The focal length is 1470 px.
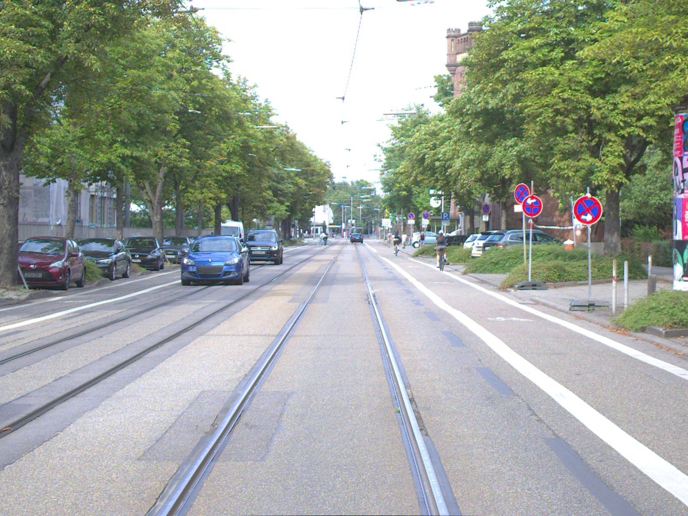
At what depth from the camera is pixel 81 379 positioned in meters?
15.0

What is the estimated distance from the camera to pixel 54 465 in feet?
31.2

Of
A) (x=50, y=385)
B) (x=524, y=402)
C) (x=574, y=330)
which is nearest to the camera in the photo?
(x=524, y=402)

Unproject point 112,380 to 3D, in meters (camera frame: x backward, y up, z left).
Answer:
(-14.97, -1.24, 2.35)

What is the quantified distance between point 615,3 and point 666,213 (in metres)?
20.9

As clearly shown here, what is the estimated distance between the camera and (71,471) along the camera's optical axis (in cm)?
922

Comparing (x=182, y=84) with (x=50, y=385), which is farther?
(x=182, y=84)

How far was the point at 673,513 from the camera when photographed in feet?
26.7

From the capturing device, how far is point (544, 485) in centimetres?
890

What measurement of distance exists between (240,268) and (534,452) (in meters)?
32.8

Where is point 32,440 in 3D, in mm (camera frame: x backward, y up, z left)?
(-10640, -1306, 2244)

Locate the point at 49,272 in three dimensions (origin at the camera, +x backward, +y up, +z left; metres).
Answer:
(-41.20, -0.39, 8.23)

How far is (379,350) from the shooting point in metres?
18.9

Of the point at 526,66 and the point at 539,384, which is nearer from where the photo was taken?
the point at 539,384

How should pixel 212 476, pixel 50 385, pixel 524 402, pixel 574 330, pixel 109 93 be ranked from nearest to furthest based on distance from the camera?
pixel 212 476 < pixel 524 402 < pixel 50 385 < pixel 574 330 < pixel 109 93

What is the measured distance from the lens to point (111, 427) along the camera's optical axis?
11373 mm

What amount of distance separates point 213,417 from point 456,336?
10020mm

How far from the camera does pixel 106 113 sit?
4987 cm

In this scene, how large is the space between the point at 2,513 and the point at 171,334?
14.0 meters

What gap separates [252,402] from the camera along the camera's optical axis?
42.7 feet

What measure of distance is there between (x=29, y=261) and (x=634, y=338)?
1999 centimetres

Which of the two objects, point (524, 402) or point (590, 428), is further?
point (524, 402)

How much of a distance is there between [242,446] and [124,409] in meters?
2.48
